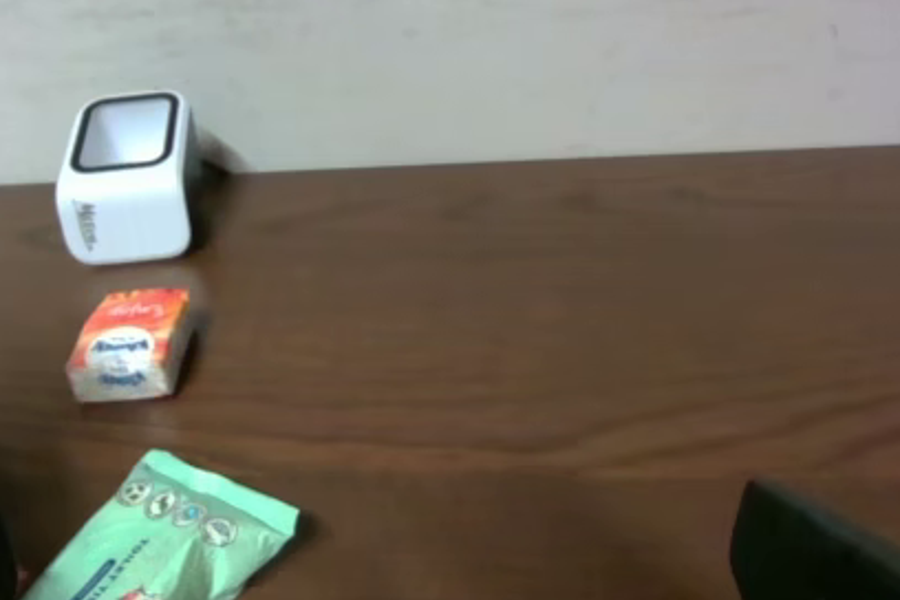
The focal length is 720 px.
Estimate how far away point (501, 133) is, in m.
0.581
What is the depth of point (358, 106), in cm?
58.1
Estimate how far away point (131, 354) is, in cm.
35.4
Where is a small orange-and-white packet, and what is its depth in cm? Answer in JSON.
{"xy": [133, 340], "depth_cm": 35.7}
